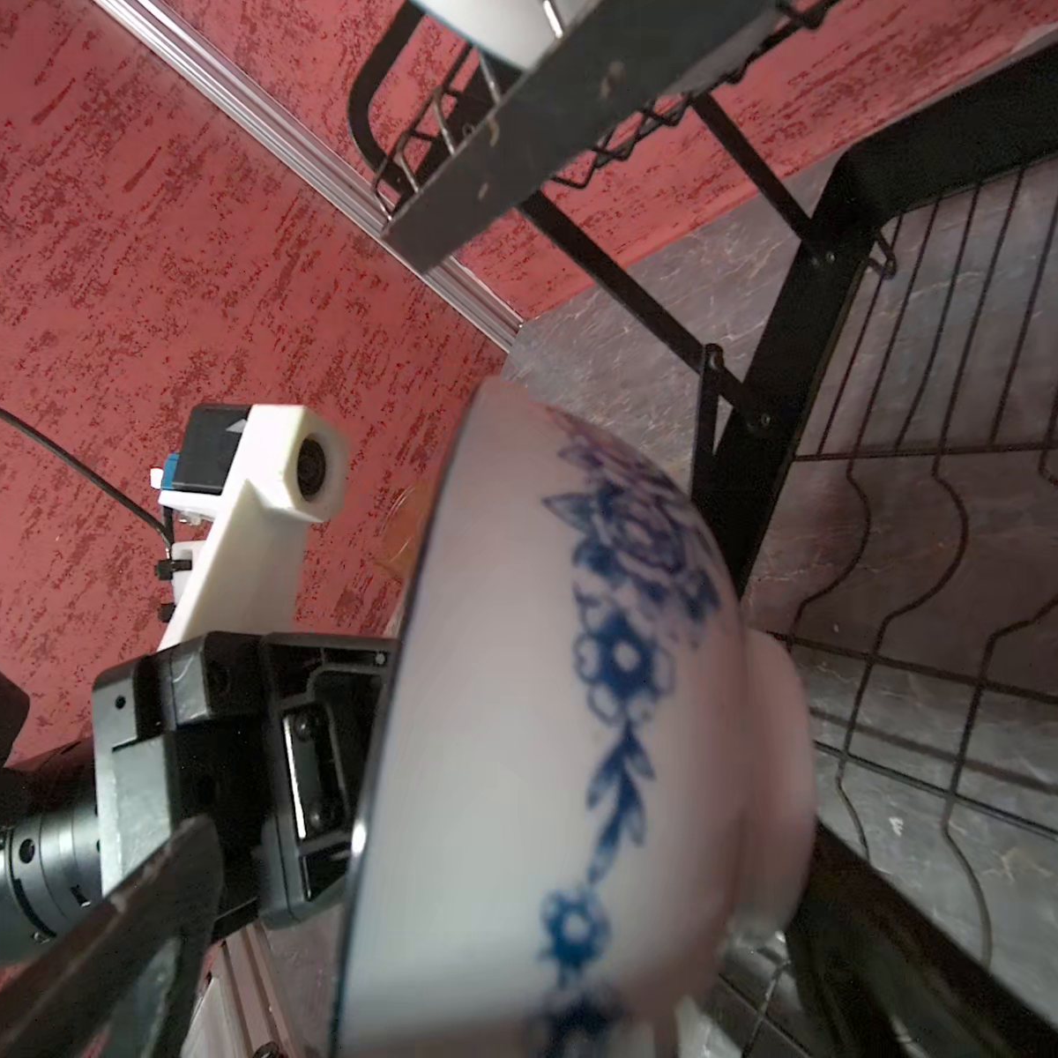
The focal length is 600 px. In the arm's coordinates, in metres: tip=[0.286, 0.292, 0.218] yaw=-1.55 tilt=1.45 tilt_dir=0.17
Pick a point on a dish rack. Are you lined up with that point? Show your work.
Dish rack: at (1038, 420)
Spot straight below the gripper: (989, 1057)
Gap right in the image ≈ 0.124 m
Gap up in the image ≈ 0.156 m
Image right, in the arm's axes = (cos(yaw), sin(yaw)) = (cos(-1.55), sin(-1.55)) = (0.021, -1.000)
Image up, in the arm's axes = (-sin(yaw), cos(yaw)) = (1.000, 0.021)
Move = gap right · image right + gap up · image up = 0.124 · (0.021, -1.000) + 0.156 · (1.000, 0.021) = (0.159, -0.121) m
New position = tip + move = (0.286, 0.292) + (0.159, -0.121) = (0.445, 0.171) m
Distance to move = √(0.159² + (-0.121)²) = 0.200 m
Lined up (within 0.02 m)? 0.200 ≥ 0.02, so no
